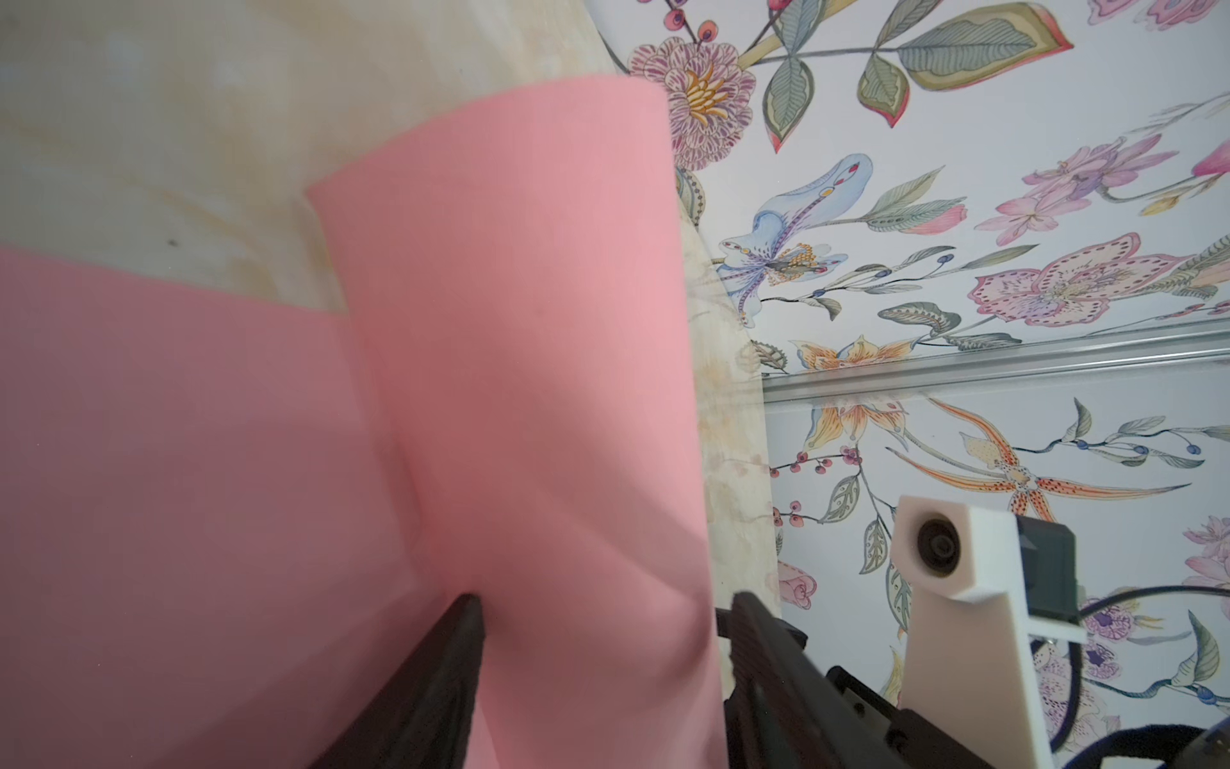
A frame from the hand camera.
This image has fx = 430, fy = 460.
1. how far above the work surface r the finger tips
about 0.035 m
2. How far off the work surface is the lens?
about 0.086 m
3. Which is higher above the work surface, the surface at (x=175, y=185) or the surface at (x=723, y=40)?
the surface at (x=723, y=40)
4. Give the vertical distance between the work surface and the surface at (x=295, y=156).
about 0.000 m
